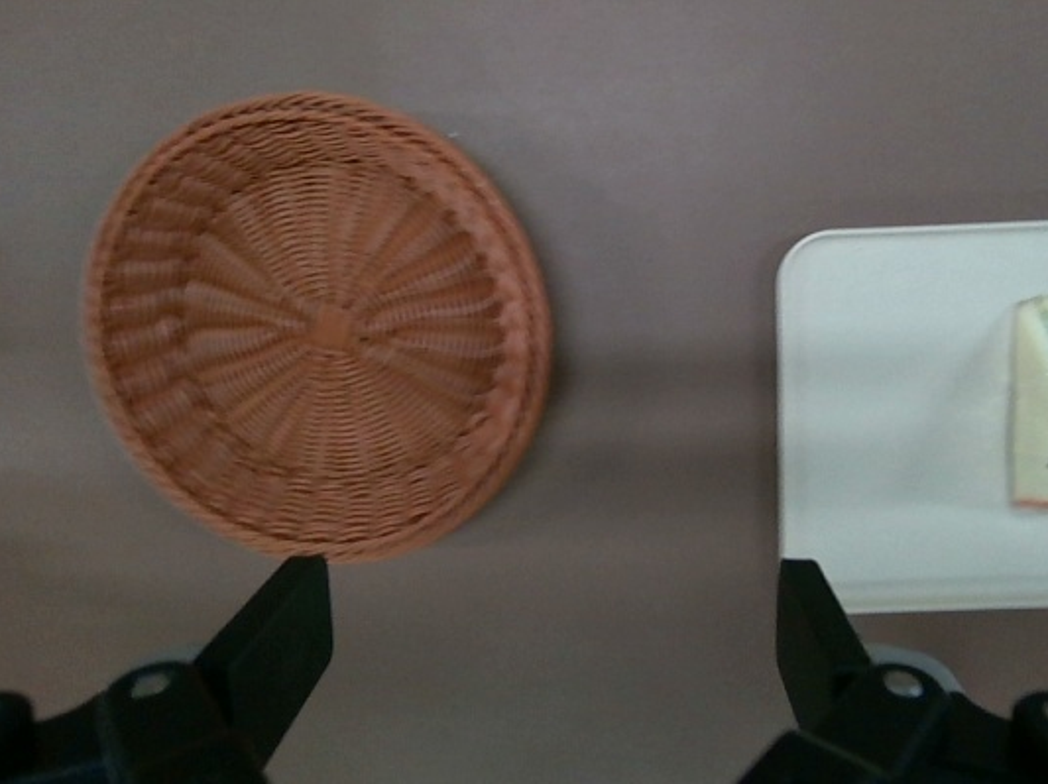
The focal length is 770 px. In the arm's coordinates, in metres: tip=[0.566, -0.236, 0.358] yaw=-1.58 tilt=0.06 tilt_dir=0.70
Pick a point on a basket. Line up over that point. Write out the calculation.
Basket: at (319, 323)
Going straight down, the gripper lands at: (617, 338)
Offset right in the picture ≈ -0.198 m
Offset up in the picture ≈ 0.013 m
Picture right, in the arm's axes = (cos(yaw), sin(yaw)) = (cos(-1.58), sin(-1.58)) = (-0.009, -1.000)
Picture up, in the arm's axes = (-sin(yaw), cos(yaw)) = (1.000, -0.009)
Move = offset right * picture right + offset up * picture up = -0.198 * (-0.009, -1.000) + 0.013 * (1.000, -0.009) = (0.015, 0.198) m
Target = tip + move = (0.566, -0.236) + (0.015, 0.198) = (0.581, -0.038) m
Distance to move = sqrt(0.015^2 + 0.198^2) = 0.199 m
Lined up before the move (within 0.02 m)? 0.199 >= 0.02, so no
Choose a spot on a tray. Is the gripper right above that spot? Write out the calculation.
Tray: at (868, 433)
Going straight down, the gripper lands at: (617, 338)
Offset right in the picture ≈ 0.170 m
Offset up in the picture ≈ -0.065 m
Picture right, in the arm's axes = (cos(yaw), sin(yaw)) = (cos(-1.58), sin(-1.58)) = (-0.009, -1.000)
Picture up, in the arm's axes = (-sin(yaw), cos(yaw)) = (1.000, -0.009)
Move = offset right * picture right + offset up * picture up = 0.170 * (-0.009, -1.000) + (-0.065) * (1.000, -0.009) = (-0.067, -0.169) m
Target = tip + move = (0.566, -0.236) + (-0.067, -0.169) = (0.499, -0.405) m
Distance to move = sqrt((-0.067)^2 + (-0.169)^2) = 0.182 m
Lined up (within 0.02 m)? 0.182 >= 0.02, so no
